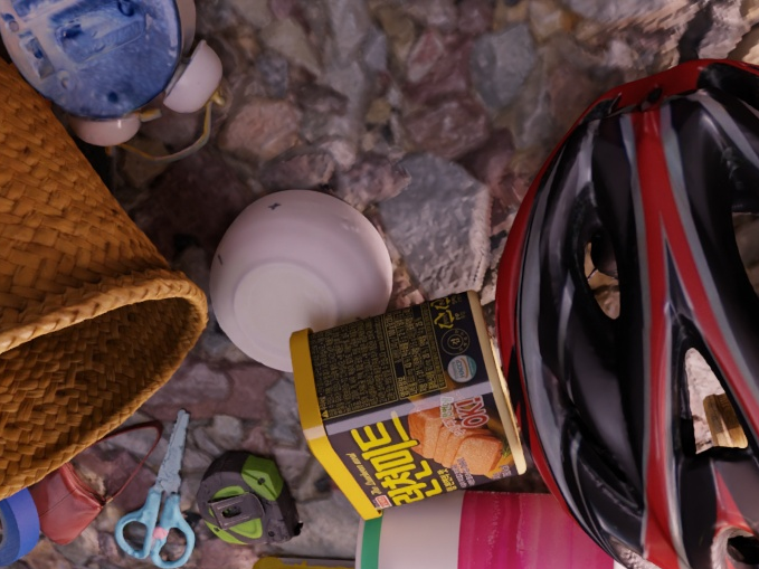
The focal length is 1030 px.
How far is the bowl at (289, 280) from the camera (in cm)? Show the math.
Opposite edges: (219, 327), (374, 226)
Actual span across the view ≈ 10.5 cm
Apparent span = √((374 − 219)² + (327 − 226)²) = 185 px
Depth = focal length × actual span ÷ apparent span = 1030 × 10.5 ÷ 185 = 58.5 cm
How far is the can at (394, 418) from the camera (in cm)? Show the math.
Opposite edges: (304, 435), (502, 377)
Actual span across the view ≈ 11.5 cm
Apparent span = √((502 − 304)² + (435 − 377)²) = 206 px
Depth = focal length × actual span ÷ apparent span = 1030 × 11.5 ÷ 206 = 57.5 cm
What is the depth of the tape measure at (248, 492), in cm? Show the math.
Opposite edges: (196, 501), (295, 502)
Actual span across the view ≈ 6.6 cm
Apparent span = √((295 − 196)² + (502 − 501)²) = 99 px
Depth = focal length × actual span ÷ apparent span = 1030 × 6.6 ÷ 99 = 68.7 cm
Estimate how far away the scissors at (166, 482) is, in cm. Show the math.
Opposite edges: (188, 414), (117, 544)
Actual span across the view ≈ 10.2 cm
Apparent span = √((188 − 117)² + (544 − 414)²) = 148 px
Depth = focal length × actual span ÷ apparent span = 1030 × 10.2 ÷ 148 = 71.0 cm
